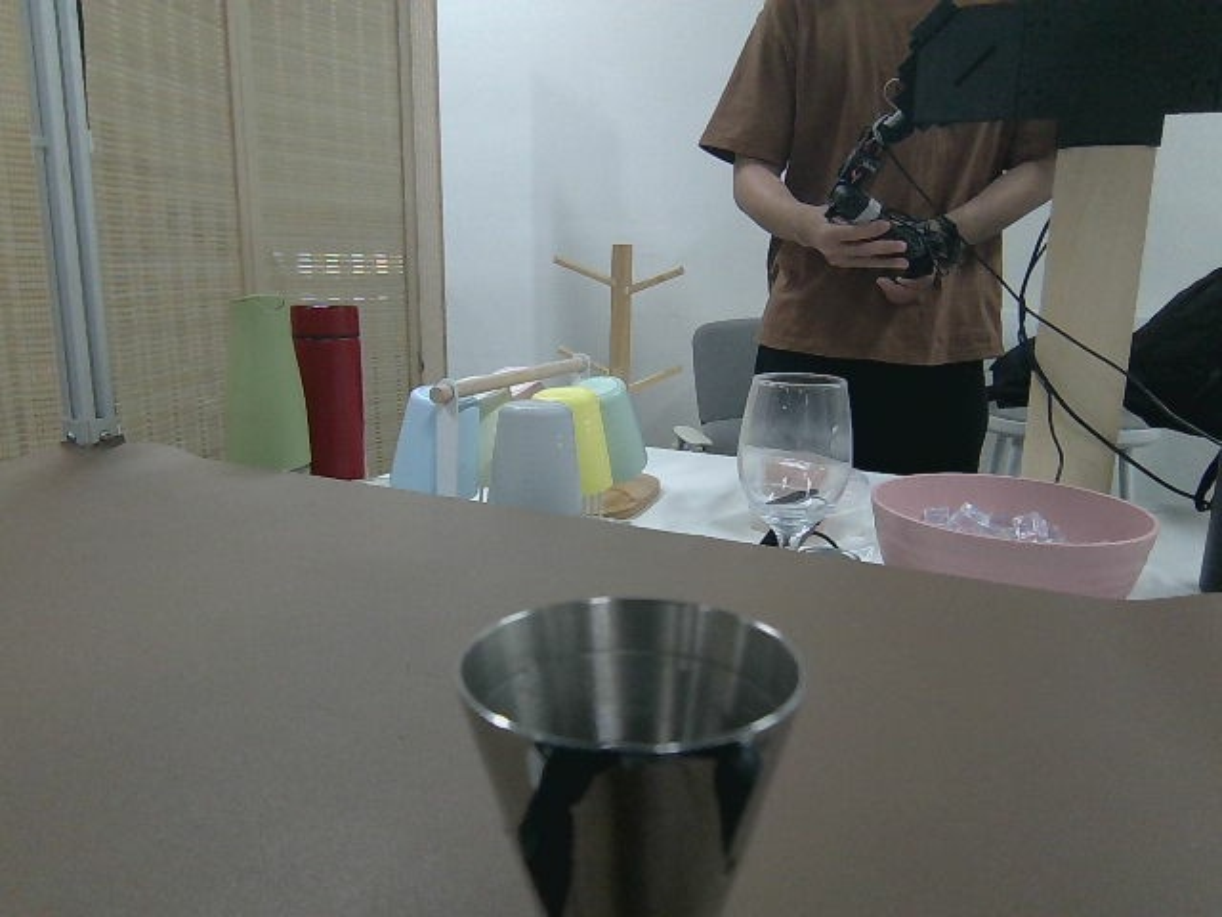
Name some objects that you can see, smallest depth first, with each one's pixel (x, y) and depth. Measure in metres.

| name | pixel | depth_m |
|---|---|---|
| stainless steel cup | [631, 747] | 0.109 |
| clear wine glass | [795, 438] | 0.573 |
| pink bowl | [1108, 543] | 0.574 |
| gray plastic cup | [533, 457] | 0.672 |
| light blue cup | [415, 457] | 0.719 |
| yellow cup | [594, 463] | 0.754 |
| green pitcher | [266, 423] | 0.768 |
| light blue cup | [627, 451] | 0.805 |
| red thermos | [327, 339] | 0.828 |
| wooden mug tree | [621, 283] | 1.035 |

